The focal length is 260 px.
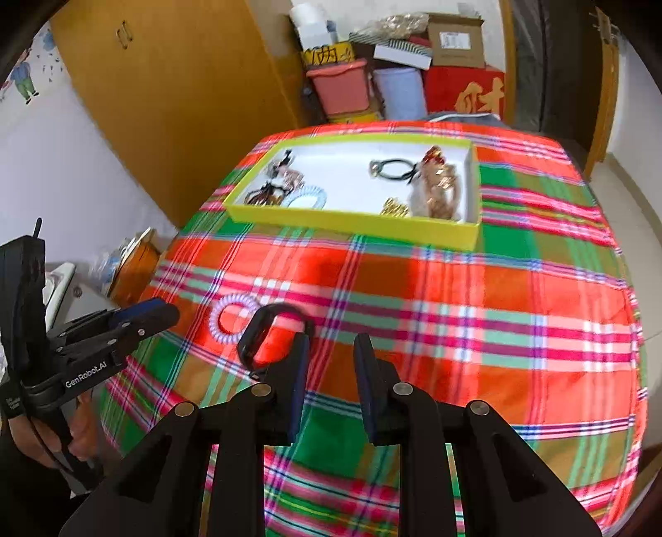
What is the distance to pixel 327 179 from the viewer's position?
305mm

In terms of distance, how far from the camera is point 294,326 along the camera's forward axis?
20.3 cm

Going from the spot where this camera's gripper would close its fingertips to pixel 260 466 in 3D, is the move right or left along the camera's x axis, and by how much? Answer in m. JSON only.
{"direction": "left", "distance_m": 0.019}

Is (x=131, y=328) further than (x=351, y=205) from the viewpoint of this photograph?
No

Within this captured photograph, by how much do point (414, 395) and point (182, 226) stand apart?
4.453 feet

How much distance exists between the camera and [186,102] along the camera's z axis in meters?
0.584

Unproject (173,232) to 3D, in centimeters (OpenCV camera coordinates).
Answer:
(-82.2, -23.8, 115.1)

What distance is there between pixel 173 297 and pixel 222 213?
0.456 feet

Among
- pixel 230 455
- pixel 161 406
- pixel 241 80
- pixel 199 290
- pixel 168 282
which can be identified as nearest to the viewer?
pixel 230 455

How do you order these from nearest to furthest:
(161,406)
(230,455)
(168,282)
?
(230,455), (161,406), (168,282)

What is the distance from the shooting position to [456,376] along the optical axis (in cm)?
14.8

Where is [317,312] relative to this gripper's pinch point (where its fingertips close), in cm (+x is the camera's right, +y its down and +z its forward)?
(-1.1, -0.8, 7.6)

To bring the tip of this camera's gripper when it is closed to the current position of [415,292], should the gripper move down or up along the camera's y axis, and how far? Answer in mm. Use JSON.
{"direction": "up", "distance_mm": 25}

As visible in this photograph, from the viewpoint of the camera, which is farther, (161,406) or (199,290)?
(199,290)

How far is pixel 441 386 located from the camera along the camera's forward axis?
5.81 inches

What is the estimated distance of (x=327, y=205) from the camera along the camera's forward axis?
0.901ft

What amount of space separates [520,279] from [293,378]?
0.637 feet

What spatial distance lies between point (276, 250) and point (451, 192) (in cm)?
17.5

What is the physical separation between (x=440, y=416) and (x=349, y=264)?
17.0cm

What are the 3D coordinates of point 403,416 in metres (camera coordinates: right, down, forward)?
(0.023, 0.043, 0.069)

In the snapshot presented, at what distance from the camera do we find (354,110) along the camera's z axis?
0.833 meters

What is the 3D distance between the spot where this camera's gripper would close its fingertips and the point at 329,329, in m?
0.065

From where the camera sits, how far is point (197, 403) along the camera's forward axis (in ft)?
0.602

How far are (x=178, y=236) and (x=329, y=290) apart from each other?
269 millimetres

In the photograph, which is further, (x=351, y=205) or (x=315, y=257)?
(x=351, y=205)

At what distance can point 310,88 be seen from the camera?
2.424 ft

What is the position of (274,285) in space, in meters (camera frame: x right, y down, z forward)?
(-0.052, 0.007, 0.234)
